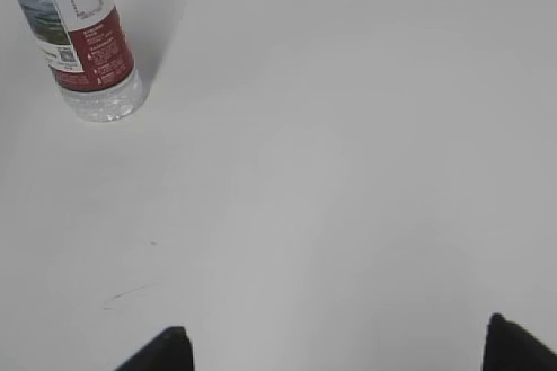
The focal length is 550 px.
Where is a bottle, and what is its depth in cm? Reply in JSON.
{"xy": [89, 53], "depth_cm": 41.2}
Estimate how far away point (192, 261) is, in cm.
39.9
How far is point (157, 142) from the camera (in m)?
0.461
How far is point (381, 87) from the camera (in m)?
0.513
